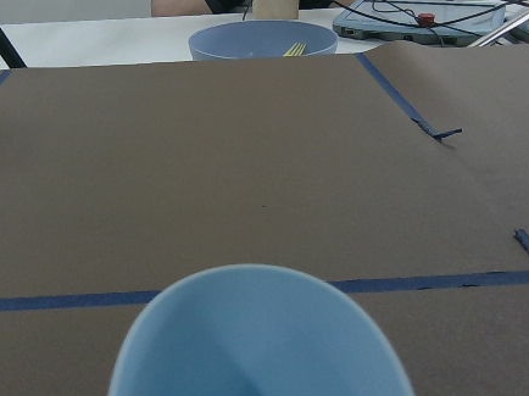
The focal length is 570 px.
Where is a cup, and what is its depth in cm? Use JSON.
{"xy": [262, 355], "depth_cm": 19.1}
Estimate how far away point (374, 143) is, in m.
0.444
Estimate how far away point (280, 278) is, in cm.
18.4
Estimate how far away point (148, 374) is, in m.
0.176
